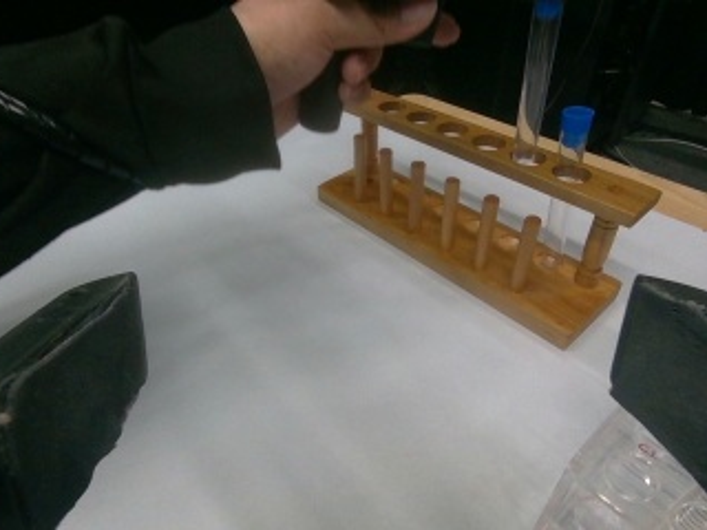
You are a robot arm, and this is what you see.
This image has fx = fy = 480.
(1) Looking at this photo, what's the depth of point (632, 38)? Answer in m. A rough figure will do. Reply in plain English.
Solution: Close to 1.41 m.
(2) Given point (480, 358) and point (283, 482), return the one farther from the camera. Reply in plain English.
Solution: Point (480, 358) is the farther one.
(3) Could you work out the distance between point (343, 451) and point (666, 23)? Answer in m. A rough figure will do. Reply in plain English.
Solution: I get 1.58 m.
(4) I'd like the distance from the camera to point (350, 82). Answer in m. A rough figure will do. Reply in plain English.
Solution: 0.25 m or so.
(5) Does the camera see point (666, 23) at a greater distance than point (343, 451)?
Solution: Yes.
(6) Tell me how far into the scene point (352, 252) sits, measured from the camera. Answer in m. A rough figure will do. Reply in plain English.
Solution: The depth is 0.38 m.
